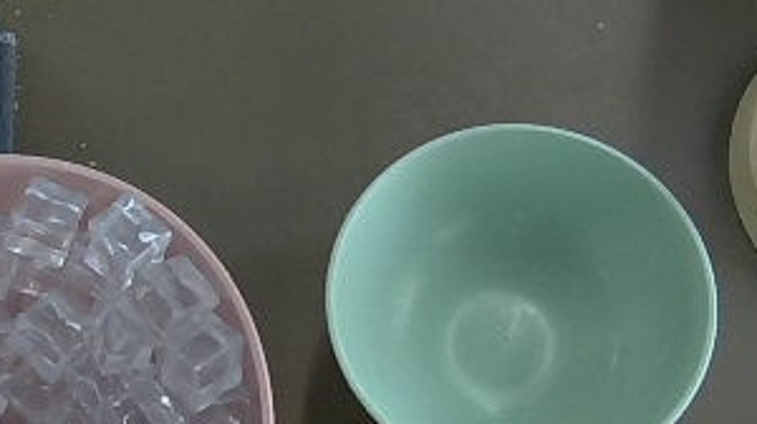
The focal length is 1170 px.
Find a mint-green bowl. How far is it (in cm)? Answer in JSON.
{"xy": [526, 296], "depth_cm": 45.5}
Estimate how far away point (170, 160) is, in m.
0.505
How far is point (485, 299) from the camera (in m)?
0.457
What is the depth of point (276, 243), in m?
0.487
